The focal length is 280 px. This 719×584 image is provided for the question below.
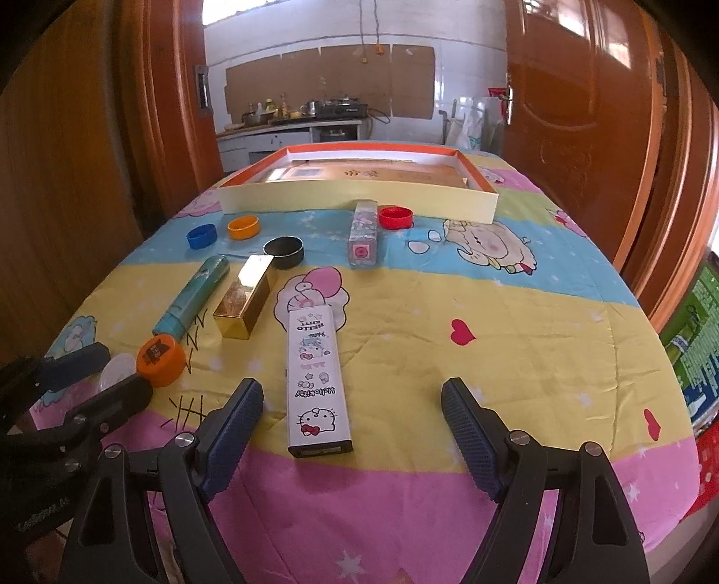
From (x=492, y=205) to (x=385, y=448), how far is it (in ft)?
0.781

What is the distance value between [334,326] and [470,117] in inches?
64.20

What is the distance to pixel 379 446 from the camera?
0.332 ft

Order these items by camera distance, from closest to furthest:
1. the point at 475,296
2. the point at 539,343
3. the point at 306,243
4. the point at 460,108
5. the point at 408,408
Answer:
the point at 408,408 < the point at 539,343 < the point at 475,296 < the point at 306,243 < the point at 460,108

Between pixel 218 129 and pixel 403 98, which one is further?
pixel 218 129

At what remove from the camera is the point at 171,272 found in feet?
0.657

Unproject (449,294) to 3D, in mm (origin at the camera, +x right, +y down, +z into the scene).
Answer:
(60, -9, 169)

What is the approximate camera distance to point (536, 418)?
0.336 feet

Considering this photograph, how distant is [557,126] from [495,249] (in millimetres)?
755

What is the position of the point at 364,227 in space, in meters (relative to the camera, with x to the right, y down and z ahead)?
(0.007, -0.060, 0.201)

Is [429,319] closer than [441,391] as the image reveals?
No

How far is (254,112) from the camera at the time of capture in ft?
6.135

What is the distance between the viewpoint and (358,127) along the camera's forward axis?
59.96 inches

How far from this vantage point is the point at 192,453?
6.3 centimetres

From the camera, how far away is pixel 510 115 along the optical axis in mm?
803

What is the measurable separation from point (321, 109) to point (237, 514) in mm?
2004

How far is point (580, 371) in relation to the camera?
0.118 meters

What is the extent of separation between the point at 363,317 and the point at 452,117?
2.332m

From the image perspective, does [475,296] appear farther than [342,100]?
No

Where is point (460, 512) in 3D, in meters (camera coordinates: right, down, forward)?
(0.040, 0.076, 0.077)

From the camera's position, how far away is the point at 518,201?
30.5 centimetres

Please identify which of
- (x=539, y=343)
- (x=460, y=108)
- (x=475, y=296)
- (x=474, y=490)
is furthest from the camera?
(x=460, y=108)

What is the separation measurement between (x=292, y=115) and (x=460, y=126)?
139.4 centimetres
